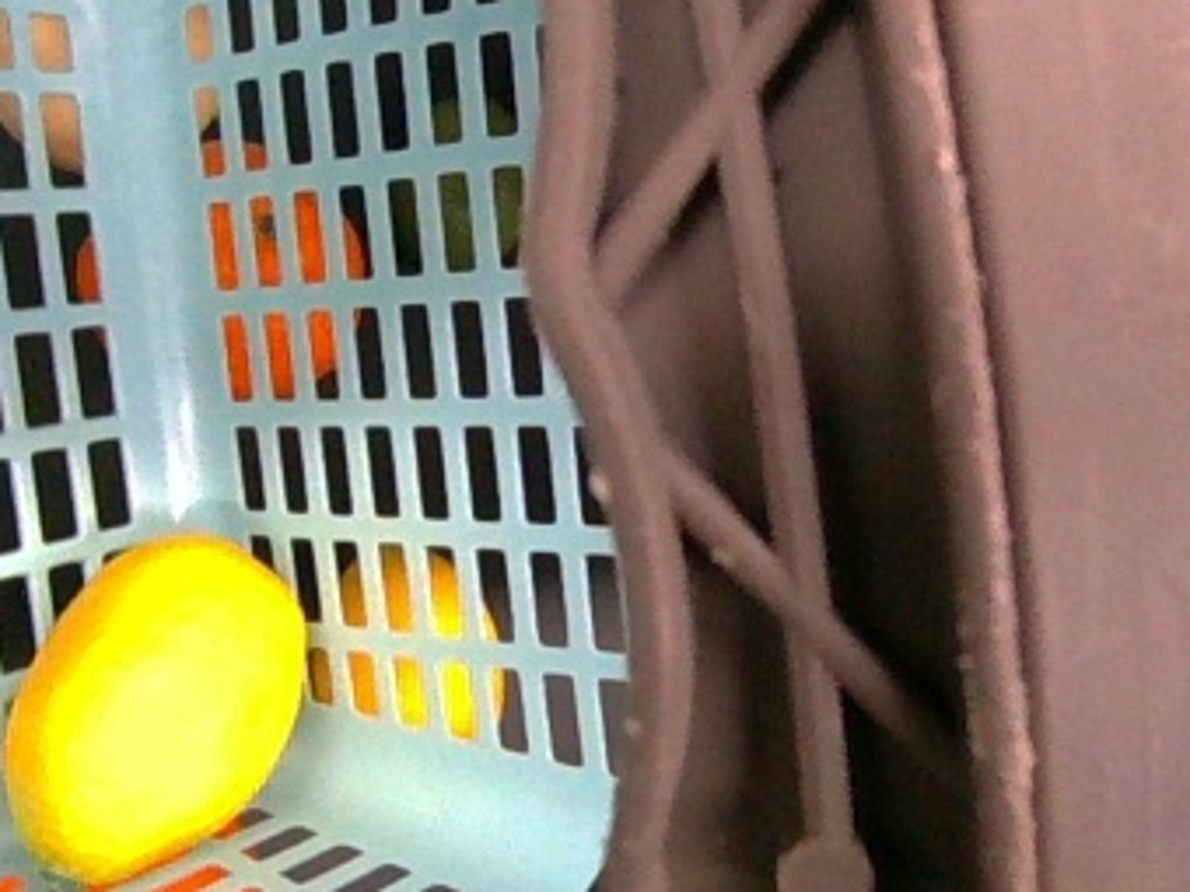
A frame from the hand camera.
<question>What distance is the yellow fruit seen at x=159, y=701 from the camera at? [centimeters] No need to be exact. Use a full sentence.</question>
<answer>The yellow fruit seen at x=159, y=701 appears at a camera distance of 30 centimeters.</answer>
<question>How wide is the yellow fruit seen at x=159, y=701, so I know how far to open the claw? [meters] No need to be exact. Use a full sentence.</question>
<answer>For the yellow fruit seen at x=159, y=701, the width is 0.07 meters.</answer>
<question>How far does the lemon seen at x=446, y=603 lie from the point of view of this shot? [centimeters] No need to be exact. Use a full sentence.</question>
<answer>Measured from the camera, the lemon seen at x=446, y=603 is 33 centimeters away.</answer>
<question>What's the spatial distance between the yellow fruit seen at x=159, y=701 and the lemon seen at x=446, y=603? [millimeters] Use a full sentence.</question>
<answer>Between the yellow fruit seen at x=159, y=701 and the lemon seen at x=446, y=603, the distance is 66 millimeters.</answer>
